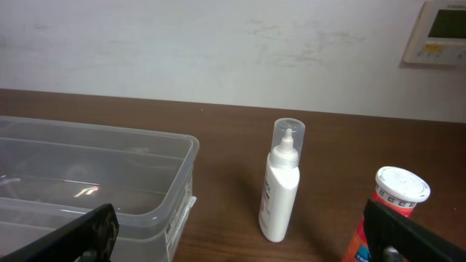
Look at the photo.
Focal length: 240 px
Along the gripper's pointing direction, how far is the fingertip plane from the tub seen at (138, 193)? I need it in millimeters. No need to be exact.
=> Ignoring sideways offset, the tub seen at (138, 193) is ahead of the fingertips along the gripper's pointing direction by 196 millimeters.
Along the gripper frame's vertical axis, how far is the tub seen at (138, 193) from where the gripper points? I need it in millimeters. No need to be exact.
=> The up/down move of the end effector in its own frame that lines it up with the tub seen at (138, 193) is 150 millimeters down.
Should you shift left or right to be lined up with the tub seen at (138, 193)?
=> The side of the gripper that the tub seen at (138, 193) is on is the left.
